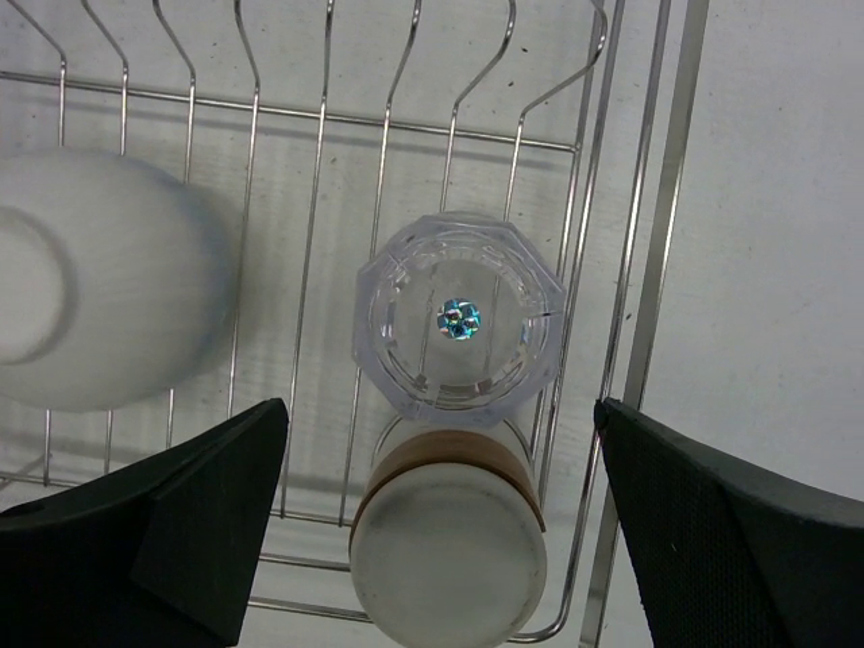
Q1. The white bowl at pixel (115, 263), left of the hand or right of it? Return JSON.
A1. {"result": "left"}

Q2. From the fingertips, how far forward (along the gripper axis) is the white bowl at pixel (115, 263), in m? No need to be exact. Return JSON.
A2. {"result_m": 0.06}

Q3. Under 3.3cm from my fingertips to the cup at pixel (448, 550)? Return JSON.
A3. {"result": false}

